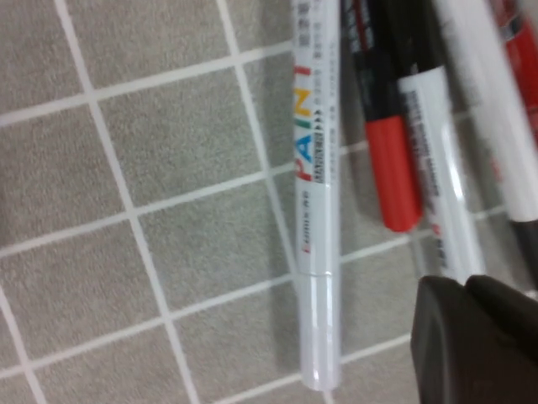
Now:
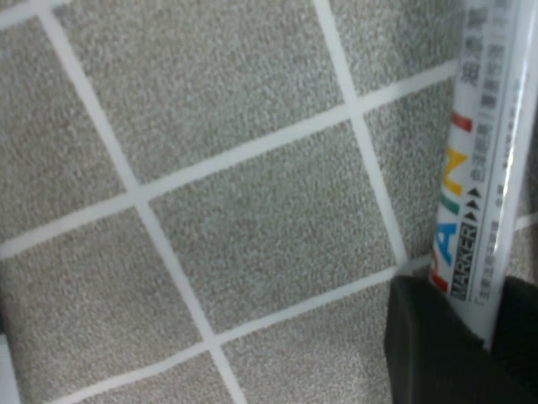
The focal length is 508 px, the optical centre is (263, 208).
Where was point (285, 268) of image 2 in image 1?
[187, 164]
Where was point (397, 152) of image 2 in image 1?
[263, 92]
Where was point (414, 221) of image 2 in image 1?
[274, 141]
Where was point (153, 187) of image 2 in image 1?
[102, 93]
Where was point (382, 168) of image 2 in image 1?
[253, 102]
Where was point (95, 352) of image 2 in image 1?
[45, 210]
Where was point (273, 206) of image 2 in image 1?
[182, 118]
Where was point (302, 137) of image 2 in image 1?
[203, 73]
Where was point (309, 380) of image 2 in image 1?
[199, 251]
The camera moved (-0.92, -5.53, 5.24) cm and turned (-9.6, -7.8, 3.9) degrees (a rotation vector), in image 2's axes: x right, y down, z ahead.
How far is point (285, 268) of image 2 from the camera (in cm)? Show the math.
Match in image 1: (187, 164)
Lens distortion: small
Corrected for the turn = (187, 164) rotated by (9.6, 7.8, -3.9) degrees = (250, 80)
Parallax in y = 80 - 268 = -188 px
Pixels from centre = 80 - 208 = -128 px
Depth = (focal length * move down - pixels from centre * move ahead) / parallax = (508 * (-5.53) - (-128) * 5.24) / (-188) = (-2809.24 - (-670.72)) / (-188) = -2138.52 / (-188) = 11.4 cm
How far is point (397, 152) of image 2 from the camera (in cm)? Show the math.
Match in image 1: (263, 92)
Lens distortion: small
Corrected for the turn = (263, 92) rotated by (9.6, 7.8, -3.9) degrees = (323, -6)
Parallax in y = -6 - 152 = -158 px
Pixels from centre = -6 - 208 = -214 px
Depth = (focal length * move down - pixels from centre * move ahead) / parallax = (508 * (-5.53) - (-214) * 5.24) / (-158) = (-2809.24 - (-1121.36)) / (-158) = -1687.88 / (-158) = 10.7 cm
